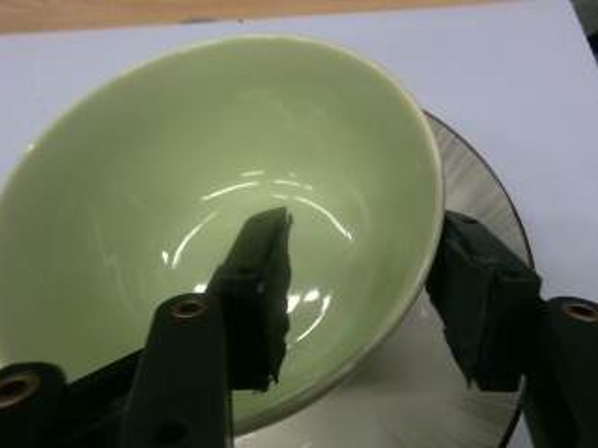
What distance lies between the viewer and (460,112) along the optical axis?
198 mm

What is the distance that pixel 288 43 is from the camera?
0.134 metres

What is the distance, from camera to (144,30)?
0.286m

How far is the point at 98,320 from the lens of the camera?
4.24 inches

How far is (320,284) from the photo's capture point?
0.152 meters

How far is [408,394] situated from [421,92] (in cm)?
15.1

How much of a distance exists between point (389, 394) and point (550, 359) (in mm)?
80

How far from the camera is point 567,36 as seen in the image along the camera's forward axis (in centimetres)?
21.2

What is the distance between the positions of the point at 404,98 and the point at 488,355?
0.071 metres

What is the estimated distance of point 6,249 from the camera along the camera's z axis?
0.359ft

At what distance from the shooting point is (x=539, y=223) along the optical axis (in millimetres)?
161

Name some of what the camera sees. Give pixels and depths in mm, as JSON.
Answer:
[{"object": "green bowl", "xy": [156, 196], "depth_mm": 150}]

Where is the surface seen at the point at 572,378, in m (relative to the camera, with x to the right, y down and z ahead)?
(0.038, 0.021, 0.054)

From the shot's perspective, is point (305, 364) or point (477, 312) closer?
point (477, 312)

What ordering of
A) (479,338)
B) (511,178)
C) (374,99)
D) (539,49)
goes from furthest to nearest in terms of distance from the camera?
1. (539,49)
2. (511,178)
3. (374,99)
4. (479,338)

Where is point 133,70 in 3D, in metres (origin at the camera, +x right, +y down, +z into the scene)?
(-0.054, -0.051, 0.136)

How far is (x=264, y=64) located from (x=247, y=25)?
0.502ft

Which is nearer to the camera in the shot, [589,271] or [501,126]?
[589,271]
